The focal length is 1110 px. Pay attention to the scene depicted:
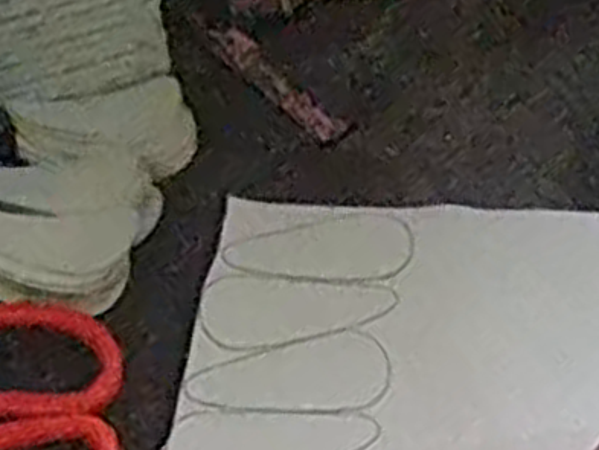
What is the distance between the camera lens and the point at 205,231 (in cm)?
43.2

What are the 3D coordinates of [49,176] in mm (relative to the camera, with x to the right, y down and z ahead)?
(-100, -19, 446)

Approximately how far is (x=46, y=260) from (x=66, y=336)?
0.03m

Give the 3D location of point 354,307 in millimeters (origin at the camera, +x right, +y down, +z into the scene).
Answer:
(20, 30, 406)

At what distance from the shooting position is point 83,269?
1.371 feet

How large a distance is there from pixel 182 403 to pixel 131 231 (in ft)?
0.26

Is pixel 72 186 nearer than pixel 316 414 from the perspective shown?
No

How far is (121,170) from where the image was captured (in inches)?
17.63

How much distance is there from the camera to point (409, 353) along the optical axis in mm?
394

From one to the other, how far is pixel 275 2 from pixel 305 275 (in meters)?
0.15

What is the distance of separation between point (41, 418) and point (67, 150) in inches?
4.82

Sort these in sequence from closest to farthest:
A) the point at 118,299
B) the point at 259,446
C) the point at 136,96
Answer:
the point at 259,446
the point at 118,299
the point at 136,96

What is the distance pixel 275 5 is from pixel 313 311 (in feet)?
0.55

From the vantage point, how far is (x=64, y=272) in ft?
1.37

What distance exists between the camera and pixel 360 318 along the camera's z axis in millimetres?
403

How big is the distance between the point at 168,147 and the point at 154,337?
90 millimetres

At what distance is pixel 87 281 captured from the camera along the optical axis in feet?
1.36

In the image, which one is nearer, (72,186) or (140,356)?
(140,356)

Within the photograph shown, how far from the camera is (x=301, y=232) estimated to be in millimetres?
429

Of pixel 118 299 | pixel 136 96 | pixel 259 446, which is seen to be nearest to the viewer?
pixel 259 446

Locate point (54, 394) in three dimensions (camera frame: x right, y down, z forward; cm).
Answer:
(-8.6, 5.9, 38.7)

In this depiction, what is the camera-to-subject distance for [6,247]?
0.42 m

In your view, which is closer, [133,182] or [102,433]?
[102,433]
